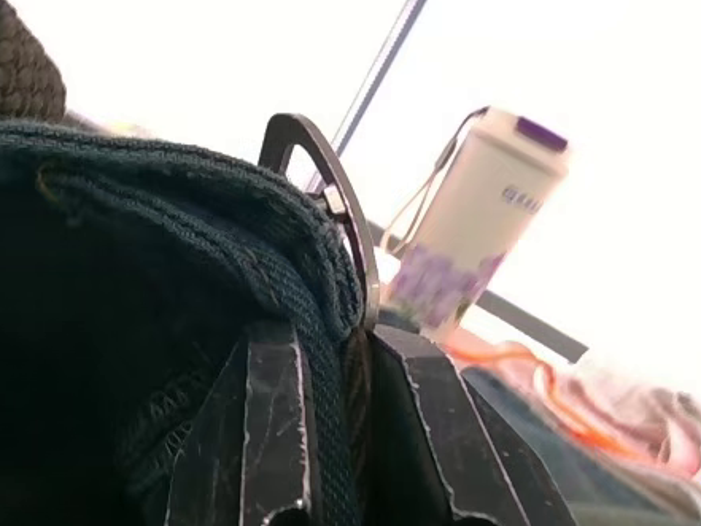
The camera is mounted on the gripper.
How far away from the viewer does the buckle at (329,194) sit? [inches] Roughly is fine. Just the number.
4

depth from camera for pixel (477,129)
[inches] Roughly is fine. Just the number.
19

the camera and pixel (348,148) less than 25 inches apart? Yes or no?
no

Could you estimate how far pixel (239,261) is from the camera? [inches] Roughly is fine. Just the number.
3

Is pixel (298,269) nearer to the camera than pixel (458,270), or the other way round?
pixel (298,269)

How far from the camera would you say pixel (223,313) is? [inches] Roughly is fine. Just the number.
4

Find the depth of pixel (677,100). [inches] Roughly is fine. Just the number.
30

